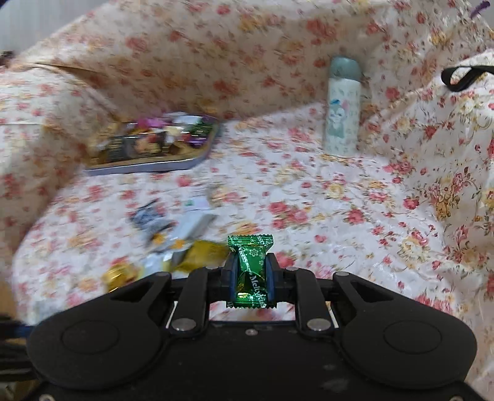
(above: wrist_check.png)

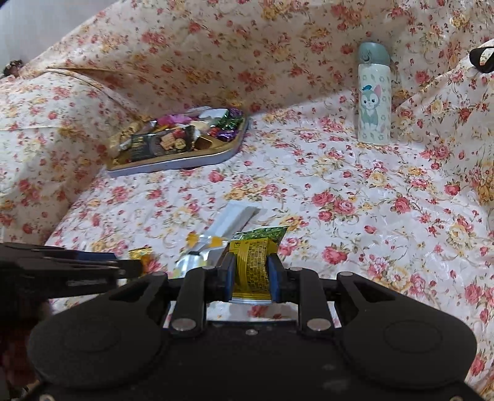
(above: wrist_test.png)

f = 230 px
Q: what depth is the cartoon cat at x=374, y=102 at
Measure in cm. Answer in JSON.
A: {"value_cm": 33.9}
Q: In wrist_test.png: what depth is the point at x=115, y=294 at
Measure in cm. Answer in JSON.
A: {"value_cm": 6.7}
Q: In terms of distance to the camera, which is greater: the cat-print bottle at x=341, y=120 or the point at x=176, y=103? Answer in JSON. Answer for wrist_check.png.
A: {"value": "point at x=176, y=103"}
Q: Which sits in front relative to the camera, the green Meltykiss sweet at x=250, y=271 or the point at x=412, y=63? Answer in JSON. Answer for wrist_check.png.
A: {"value": "green Meltykiss sweet at x=250, y=271"}
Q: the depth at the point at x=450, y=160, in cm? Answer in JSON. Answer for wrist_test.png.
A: {"value_cm": 26.2}
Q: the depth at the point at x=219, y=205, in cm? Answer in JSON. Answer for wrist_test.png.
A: {"value_cm": 31.7}
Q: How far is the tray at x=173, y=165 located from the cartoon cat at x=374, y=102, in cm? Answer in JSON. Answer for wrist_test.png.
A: {"value_cm": 37.9}
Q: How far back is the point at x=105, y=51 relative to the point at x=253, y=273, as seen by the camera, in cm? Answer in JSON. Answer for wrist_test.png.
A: {"value_cm": 23.3}
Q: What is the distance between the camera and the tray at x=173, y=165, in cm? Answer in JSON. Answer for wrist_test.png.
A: {"value_cm": 39.6}
